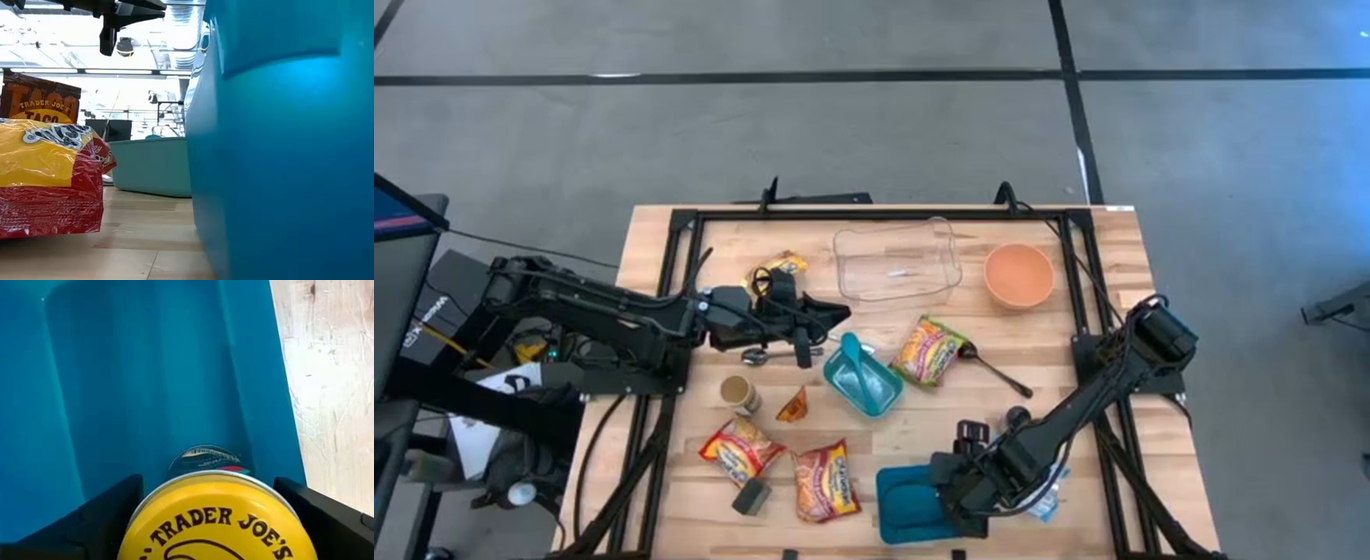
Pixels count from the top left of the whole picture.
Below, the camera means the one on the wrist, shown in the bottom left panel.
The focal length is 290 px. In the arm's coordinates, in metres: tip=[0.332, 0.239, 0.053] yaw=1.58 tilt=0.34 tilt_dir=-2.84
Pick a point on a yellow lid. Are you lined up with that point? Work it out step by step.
Yellow lid: at (219, 538)
Where the gripper would land: (210, 487)
Error right in the image ≈ 0.002 m
Error up in the image ≈ -0.002 m
Image right, in the arm's axes = (cos(yaw), sin(yaw)) = (cos(1.58), sin(1.58)) = (-0.009, 1.000)
Image up, in the arm's axes = (-sin(yaw), cos(yaw)) = (-1.000, -0.009)
Move = error right × image right + error up × image up = 0.002 × (-0.009, 1.000) + (-0.002) × (-1.000, -0.009) = (0.002, 0.002) m
Target = tip + move = (0.332, 0.239) + (0.002, 0.002) = (0.334, 0.241) m
Distance to move = √(0.002² + 0.002²) = 0.003 m
Lined up (within 0.02 m)? 0.003 < 0.02, so yes
